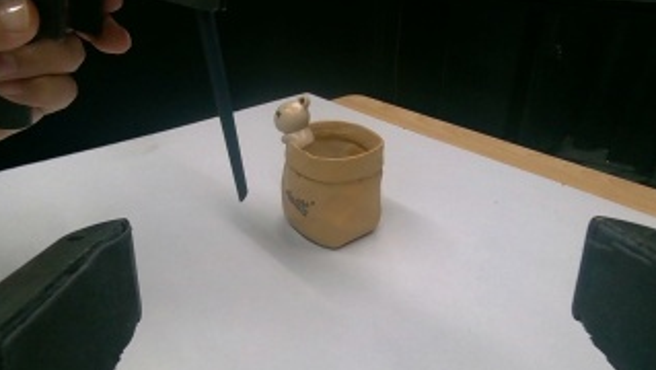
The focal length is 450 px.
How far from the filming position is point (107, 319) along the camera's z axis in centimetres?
7.4

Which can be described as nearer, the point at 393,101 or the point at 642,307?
the point at 642,307

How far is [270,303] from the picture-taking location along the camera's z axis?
294 millimetres

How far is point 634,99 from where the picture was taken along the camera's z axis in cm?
183.7

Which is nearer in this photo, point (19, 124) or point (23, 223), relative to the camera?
point (19, 124)

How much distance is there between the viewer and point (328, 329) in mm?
272

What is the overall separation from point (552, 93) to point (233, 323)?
155.1 centimetres

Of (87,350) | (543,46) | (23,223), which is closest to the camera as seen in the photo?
(87,350)

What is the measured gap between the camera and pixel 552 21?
1.400 meters

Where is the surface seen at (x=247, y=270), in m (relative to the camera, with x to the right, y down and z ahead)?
(-0.059, 0.063, 0.324)

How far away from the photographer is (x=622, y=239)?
0.242 ft

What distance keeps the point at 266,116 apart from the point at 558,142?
174.2 centimetres

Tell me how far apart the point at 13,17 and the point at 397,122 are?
50.8 centimetres

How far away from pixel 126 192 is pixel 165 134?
14.7 centimetres

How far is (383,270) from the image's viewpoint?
325 mm

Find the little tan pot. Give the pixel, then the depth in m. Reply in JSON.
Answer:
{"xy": [334, 181], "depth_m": 0.318}

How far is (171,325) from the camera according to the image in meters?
0.274

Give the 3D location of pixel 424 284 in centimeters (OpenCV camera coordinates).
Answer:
(6.7, 6.9, 31.0)
